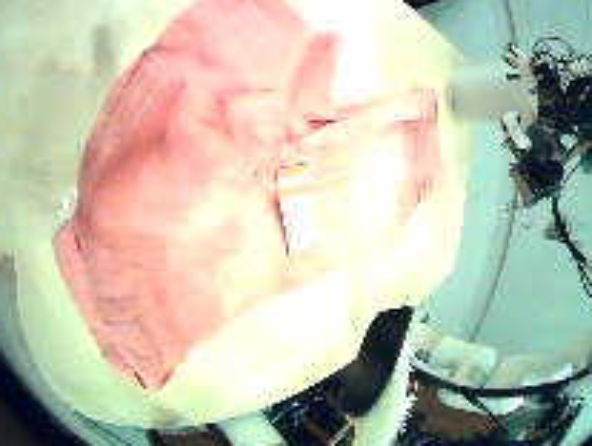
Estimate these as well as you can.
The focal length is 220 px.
Compare the depth of pixel (x=493, y=210) and pixel (x=204, y=230); which is closer to the camera?
Answer:
Looks like pixel (x=204, y=230).
Pixel (x=304, y=161) to pixel (x=456, y=195), how far (inches)?
Answer:
They're about 22.4 in apart.
Out of pixel (x=453, y=284) and pixel (x=218, y=4), which one is the farther away?
Answer:
Probably pixel (x=453, y=284).
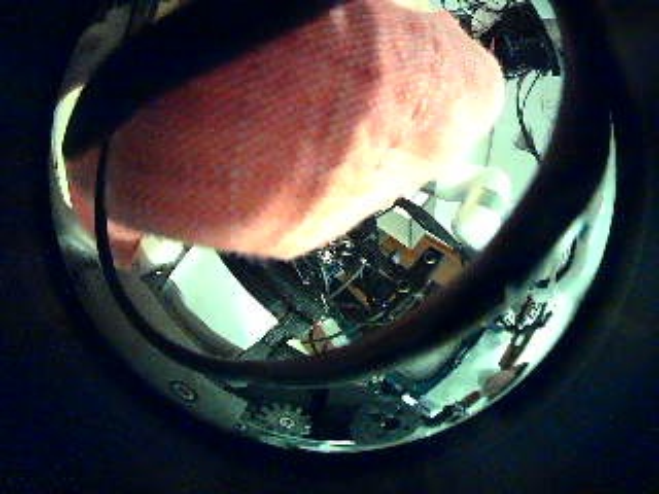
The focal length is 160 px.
Pixel (x=316, y=122) to pixel (x=342, y=62), how far (inches)?
Answer:
They're about 0.7 in apart.
